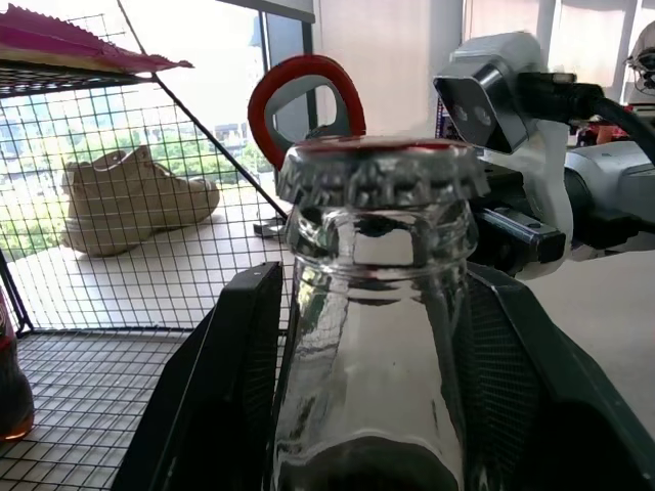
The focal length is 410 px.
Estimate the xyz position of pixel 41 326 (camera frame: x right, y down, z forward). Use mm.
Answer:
(-253, 72, 357)

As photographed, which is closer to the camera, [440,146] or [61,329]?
[440,146]

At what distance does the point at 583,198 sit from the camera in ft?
0.665

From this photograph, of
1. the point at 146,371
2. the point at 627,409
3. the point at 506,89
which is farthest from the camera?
the point at 146,371

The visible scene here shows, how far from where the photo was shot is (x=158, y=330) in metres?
0.339

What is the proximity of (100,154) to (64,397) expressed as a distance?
0.412 meters

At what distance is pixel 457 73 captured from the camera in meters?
0.167

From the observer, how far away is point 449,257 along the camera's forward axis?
0.232 feet

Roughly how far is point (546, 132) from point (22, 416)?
0.315m

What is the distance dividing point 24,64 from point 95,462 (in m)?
0.199

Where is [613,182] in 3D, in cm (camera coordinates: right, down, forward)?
(14.3, -3.2, 20.2)

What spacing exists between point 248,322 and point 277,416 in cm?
1.7

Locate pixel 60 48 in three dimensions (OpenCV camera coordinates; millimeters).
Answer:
(-112, -83, 170)

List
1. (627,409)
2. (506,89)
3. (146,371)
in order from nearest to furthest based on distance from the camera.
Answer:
(627,409) → (506,89) → (146,371)

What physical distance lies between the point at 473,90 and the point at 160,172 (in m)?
0.529

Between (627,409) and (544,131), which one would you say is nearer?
(627,409)

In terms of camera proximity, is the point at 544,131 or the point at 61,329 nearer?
the point at 544,131

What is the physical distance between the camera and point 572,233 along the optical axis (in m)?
0.193

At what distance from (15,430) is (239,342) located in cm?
25.1

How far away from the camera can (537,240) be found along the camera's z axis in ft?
0.538

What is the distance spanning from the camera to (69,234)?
538mm

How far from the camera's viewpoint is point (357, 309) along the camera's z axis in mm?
71

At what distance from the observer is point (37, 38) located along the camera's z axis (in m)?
0.159
